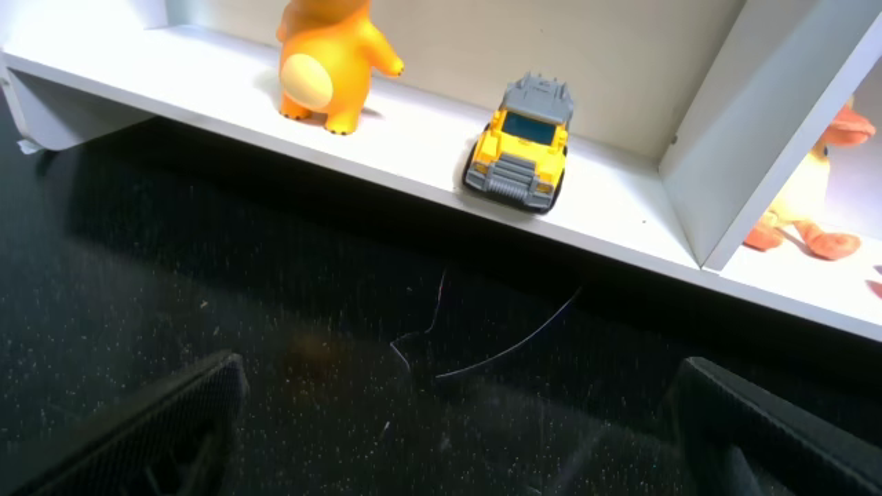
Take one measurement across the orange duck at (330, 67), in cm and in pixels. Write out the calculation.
Physical size ~ 8.7 cm
Edges: (280, 67), (404, 67)
Size in the image = 404 - 280 = 124 px
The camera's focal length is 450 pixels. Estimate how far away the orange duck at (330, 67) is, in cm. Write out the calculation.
Distance from the camera = focal length * physical size / size in the image = 450 * 8.7 / 124 = 31.6 cm
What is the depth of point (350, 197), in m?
0.445
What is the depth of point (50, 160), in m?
0.399
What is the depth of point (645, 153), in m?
0.445
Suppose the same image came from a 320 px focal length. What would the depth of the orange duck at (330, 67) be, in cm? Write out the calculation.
Distance from the camera = focal length * physical size / size in the image = 320 * 8.7 / 124 = 22.5 cm
